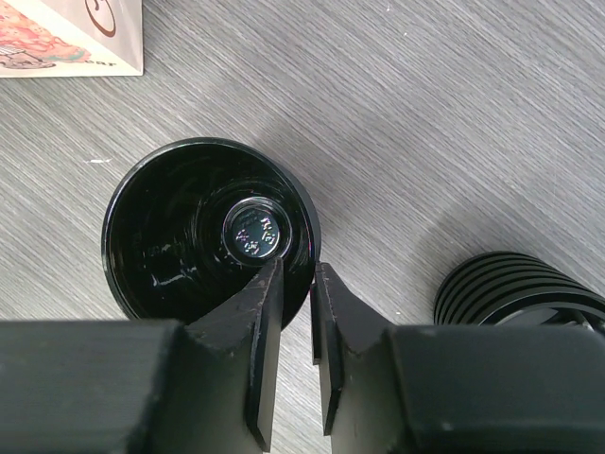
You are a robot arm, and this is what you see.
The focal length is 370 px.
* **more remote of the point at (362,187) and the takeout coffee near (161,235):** point at (362,187)
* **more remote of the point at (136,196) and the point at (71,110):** point at (71,110)
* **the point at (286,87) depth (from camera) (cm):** 27
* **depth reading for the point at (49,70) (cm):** 27
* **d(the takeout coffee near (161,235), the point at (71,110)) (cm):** 17
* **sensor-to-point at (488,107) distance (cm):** 26
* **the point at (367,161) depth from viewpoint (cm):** 27
